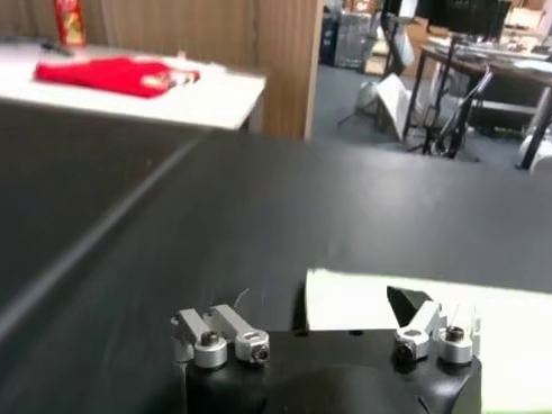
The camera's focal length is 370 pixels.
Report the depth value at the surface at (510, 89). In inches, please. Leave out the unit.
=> 132.7
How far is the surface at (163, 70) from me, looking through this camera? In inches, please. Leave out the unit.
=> 33.0
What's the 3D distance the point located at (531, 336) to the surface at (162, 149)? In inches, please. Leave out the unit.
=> 18.1
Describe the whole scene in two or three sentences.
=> A gripper with silver metal joints is at the bottom of the view, over a large black surface with a white sheet-like item on it. Behind it, a red item lies on a white table next to a wood-coloured panel. In the blurry background on the right there are desks and chairs in a cluttered room.
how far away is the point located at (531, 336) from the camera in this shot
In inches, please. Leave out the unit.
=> 9.8
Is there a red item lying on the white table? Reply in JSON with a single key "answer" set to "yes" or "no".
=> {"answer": "yes"}
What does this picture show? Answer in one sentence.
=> It shows a gripper's view across a black surface in a cluttered room, with a white table holding a red item behind it.
